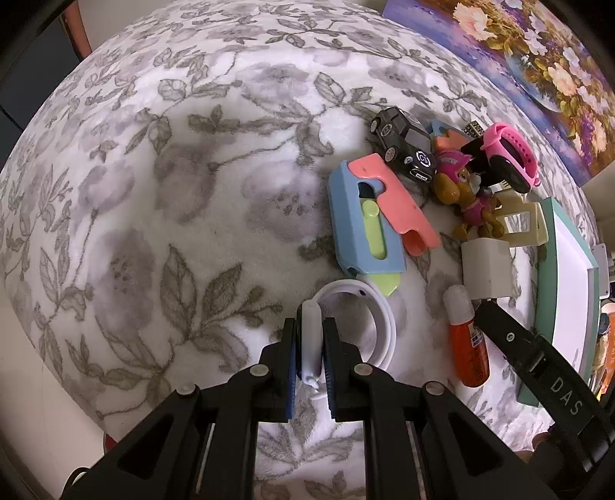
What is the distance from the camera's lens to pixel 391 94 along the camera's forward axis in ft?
0.557

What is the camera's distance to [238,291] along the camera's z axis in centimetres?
12.5

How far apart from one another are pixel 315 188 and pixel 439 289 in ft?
0.346

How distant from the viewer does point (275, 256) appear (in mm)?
131

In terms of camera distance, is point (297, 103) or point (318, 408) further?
point (297, 103)

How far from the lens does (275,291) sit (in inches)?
5.02

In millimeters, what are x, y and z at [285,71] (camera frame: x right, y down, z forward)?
(-18, -171, 158)

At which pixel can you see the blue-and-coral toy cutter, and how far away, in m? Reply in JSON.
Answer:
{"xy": [368, 227], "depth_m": 0.119}

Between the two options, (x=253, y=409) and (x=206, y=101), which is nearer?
(x=253, y=409)

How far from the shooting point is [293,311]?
4.99 inches

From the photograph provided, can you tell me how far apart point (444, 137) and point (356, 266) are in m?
0.134

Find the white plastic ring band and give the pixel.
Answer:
(380, 327)

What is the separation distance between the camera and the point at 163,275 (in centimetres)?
12.1

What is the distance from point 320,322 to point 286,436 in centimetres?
7.7

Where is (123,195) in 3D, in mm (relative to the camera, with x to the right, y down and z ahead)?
(-128, -48, 124)

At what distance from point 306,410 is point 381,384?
72 millimetres

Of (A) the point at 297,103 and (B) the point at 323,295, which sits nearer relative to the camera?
(B) the point at 323,295

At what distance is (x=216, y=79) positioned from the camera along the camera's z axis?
0.149m

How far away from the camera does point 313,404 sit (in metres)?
0.118
